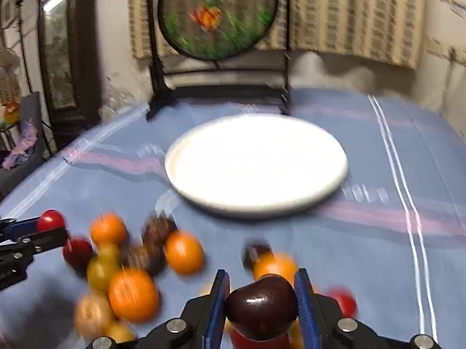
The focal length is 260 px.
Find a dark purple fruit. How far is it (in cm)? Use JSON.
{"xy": [260, 309], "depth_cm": 9.6}
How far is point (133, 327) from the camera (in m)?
0.195
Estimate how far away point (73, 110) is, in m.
1.280
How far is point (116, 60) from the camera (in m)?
1.235
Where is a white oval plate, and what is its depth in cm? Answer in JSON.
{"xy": [251, 164], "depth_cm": 38.2}
